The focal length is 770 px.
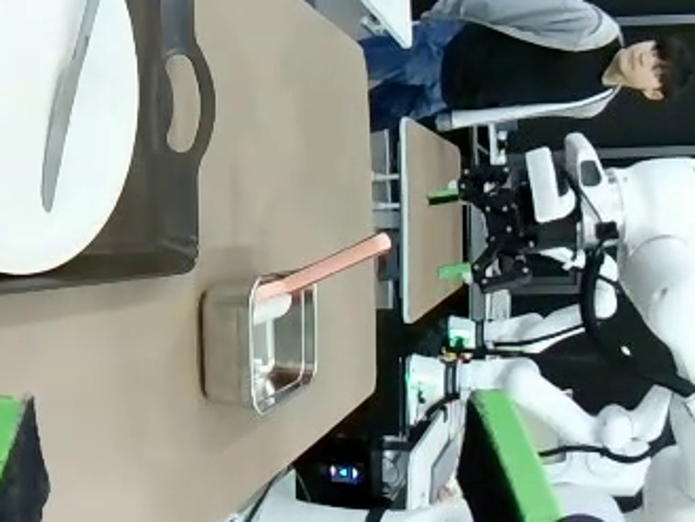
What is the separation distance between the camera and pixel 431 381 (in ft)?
7.691

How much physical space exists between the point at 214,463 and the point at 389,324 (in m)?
1.487

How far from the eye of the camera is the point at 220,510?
2.390 feet

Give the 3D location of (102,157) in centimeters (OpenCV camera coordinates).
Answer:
(-16.7, -7.0, 50.5)

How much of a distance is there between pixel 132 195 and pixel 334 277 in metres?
0.556

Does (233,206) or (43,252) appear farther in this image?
(233,206)

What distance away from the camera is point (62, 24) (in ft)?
1.513

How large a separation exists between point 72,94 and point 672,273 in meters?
0.638

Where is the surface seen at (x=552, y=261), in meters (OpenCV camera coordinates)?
(0.234, 0.002, 0.859)

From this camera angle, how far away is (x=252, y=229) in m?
0.807

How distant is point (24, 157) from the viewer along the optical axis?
43.6 centimetres

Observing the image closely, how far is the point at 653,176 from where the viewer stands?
84.4 centimetres

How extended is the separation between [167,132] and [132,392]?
215mm

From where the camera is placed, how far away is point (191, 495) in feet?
2.205

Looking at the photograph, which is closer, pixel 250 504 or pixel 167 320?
pixel 167 320

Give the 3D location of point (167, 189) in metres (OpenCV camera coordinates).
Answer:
(-0.146, -0.058, 0.614)

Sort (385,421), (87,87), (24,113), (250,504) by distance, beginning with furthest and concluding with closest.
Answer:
(385,421), (250,504), (87,87), (24,113)

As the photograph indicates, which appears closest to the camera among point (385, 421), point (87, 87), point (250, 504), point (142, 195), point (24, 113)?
point (24, 113)

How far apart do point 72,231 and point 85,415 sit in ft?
0.451

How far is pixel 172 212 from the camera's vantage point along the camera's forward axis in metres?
0.617

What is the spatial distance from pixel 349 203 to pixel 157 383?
608mm

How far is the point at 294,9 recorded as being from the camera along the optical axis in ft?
3.121
